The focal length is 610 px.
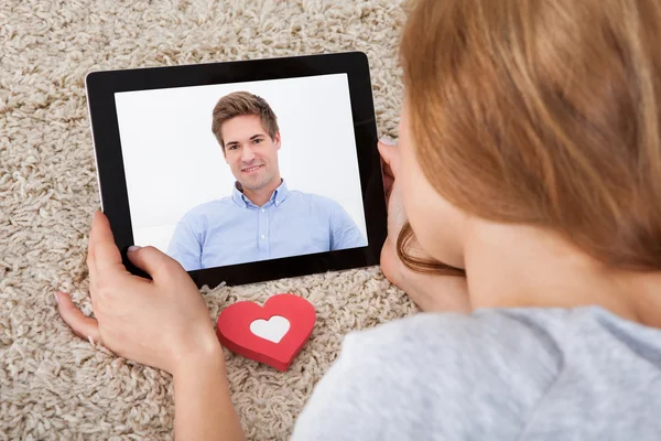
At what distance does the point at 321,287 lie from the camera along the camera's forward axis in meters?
0.74

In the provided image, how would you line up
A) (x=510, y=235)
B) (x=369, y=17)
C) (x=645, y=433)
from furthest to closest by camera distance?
(x=369, y=17) > (x=510, y=235) > (x=645, y=433)

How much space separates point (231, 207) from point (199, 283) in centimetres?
10

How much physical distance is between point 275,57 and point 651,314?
503 mm

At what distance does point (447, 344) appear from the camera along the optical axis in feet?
1.28

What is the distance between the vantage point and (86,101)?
0.73m

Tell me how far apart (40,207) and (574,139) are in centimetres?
59

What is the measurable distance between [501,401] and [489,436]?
0.02 meters

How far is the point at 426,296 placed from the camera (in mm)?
737

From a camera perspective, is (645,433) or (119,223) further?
(119,223)

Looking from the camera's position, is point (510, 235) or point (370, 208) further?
point (370, 208)

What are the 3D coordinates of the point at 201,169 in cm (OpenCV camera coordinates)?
(-15, -6, 69)

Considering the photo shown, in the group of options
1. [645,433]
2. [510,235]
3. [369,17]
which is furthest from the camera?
[369,17]

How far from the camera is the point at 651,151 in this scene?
366 millimetres

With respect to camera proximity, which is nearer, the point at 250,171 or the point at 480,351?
the point at 480,351

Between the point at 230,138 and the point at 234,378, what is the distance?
0.27m

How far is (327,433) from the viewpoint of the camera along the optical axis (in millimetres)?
390

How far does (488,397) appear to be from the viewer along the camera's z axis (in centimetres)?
36

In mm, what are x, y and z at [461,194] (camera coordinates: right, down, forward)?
(94, -19, 438)

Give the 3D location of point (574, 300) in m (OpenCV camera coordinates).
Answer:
(0.18, 0.06, 0.45)

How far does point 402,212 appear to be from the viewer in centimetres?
75

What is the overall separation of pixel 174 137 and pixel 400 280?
12.5 inches

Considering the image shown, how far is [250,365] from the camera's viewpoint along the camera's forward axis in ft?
2.27
